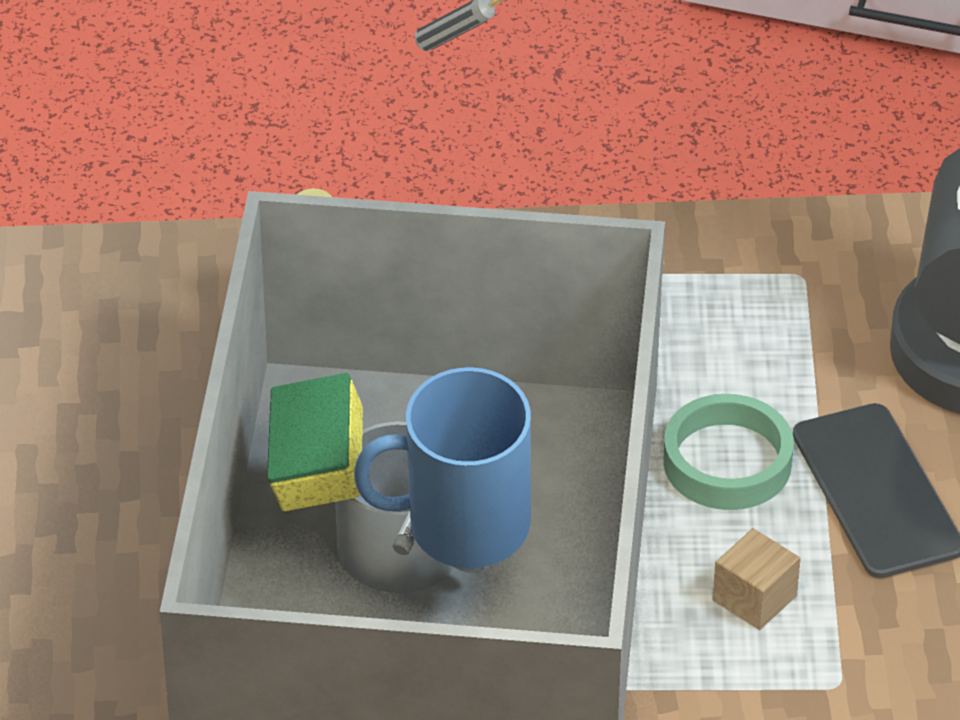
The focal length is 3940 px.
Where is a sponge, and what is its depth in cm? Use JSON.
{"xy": [314, 441], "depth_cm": 272.7}
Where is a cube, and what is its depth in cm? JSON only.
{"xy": [756, 578], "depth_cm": 274.3}
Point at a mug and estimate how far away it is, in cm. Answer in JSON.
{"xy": [462, 467], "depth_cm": 259.5}
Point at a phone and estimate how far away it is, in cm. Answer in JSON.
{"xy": [877, 490], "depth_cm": 284.8}
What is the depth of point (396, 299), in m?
2.88
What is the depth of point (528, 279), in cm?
285.3
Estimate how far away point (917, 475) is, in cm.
285.8
